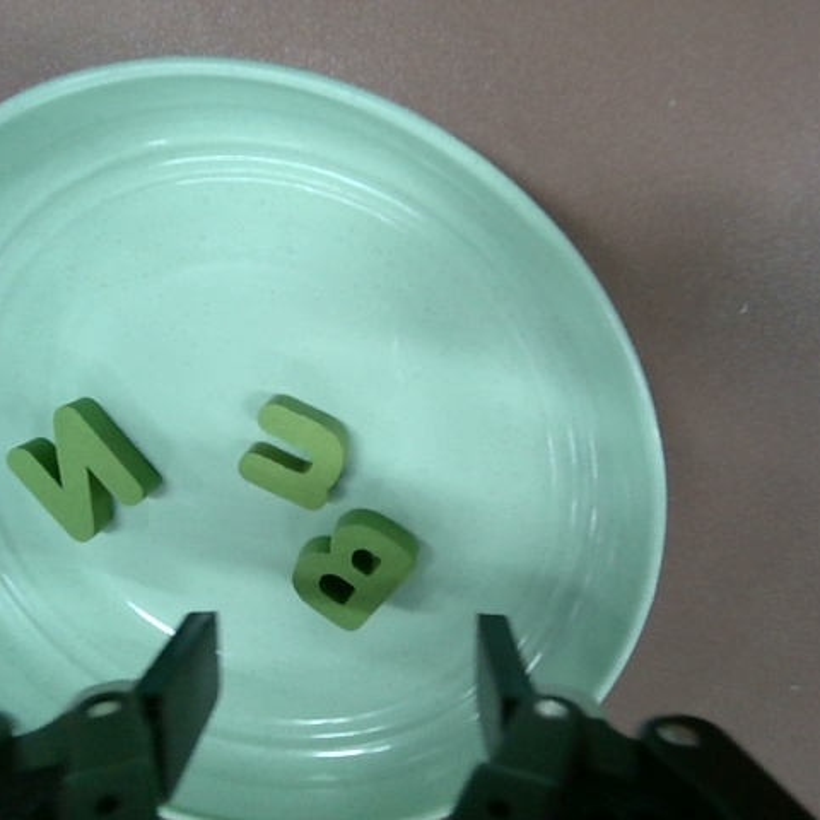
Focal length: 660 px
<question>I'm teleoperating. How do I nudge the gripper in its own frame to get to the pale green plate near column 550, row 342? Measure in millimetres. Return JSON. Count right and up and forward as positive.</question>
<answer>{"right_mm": 46, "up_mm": 80, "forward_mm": -15}</answer>
